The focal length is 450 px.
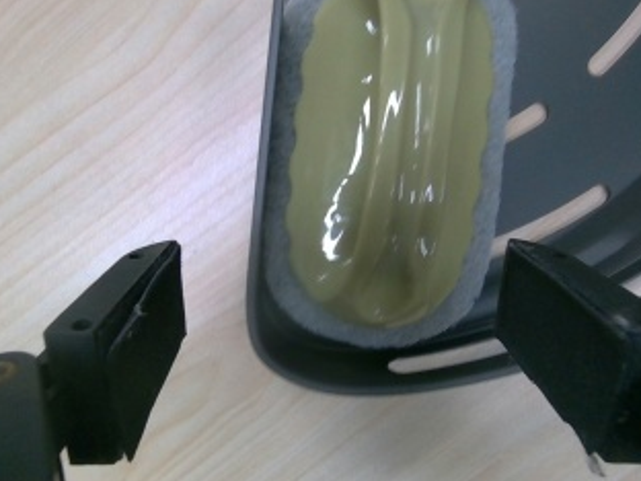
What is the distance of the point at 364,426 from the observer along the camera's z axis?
0.189m

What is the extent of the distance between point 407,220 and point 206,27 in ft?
0.350

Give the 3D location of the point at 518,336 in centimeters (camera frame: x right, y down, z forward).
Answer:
(4.1, 2.0, 9.5)

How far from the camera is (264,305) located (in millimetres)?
152

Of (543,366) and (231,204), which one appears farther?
(231,204)

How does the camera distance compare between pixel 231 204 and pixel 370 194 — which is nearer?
pixel 370 194

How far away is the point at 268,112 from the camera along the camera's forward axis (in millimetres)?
132

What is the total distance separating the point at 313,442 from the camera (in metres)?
0.189

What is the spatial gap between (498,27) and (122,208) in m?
0.151

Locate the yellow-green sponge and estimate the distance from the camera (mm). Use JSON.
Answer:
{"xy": [391, 155], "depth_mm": 134}

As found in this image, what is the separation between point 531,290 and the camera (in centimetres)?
9.0

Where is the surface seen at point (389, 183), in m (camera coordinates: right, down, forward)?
(0.020, -0.017, 0.135)

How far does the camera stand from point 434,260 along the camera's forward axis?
0.141 m

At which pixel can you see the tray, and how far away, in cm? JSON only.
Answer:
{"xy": [582, 116], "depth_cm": 17.6}

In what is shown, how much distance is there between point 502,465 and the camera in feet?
0.634

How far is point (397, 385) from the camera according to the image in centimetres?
14.7

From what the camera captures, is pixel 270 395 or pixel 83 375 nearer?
pixel 83 375

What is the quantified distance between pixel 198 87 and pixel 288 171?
0.186ft

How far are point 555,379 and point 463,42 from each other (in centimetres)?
10.2
